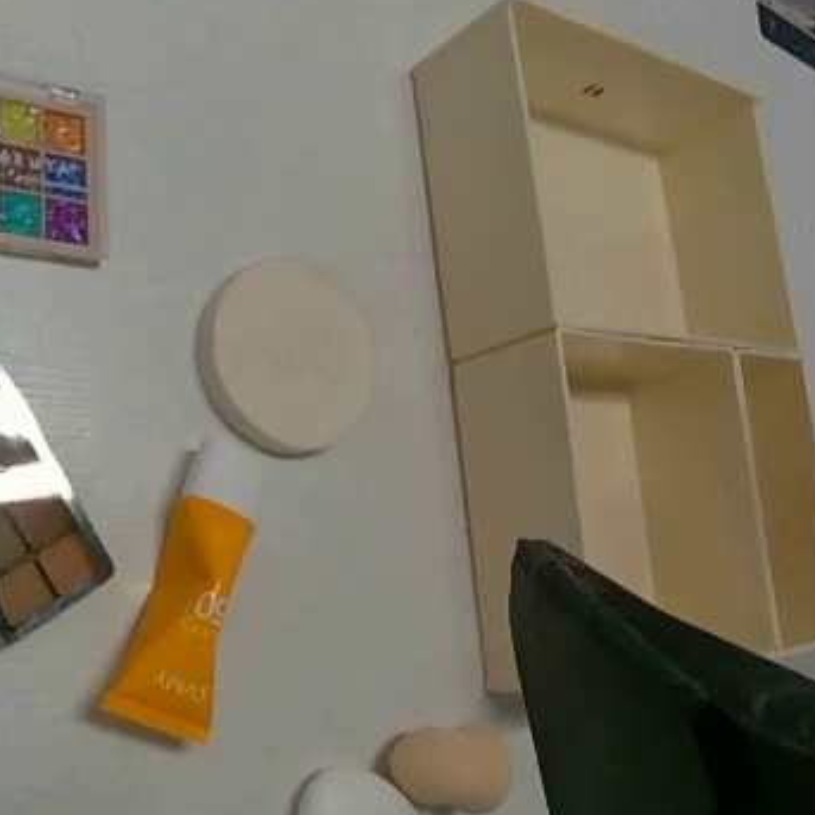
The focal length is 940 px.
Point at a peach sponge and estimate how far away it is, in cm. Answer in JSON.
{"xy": [452, 766], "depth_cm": 40.7}
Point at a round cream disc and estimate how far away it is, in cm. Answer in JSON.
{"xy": [286, 359], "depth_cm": 41.1}
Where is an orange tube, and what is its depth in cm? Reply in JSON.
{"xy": [186, 628], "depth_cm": 34.4}
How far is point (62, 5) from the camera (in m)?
0.39
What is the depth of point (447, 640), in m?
0.45
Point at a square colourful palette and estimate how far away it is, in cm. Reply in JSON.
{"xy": [17, 160], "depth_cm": 36.2}
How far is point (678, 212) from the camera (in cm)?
61.1
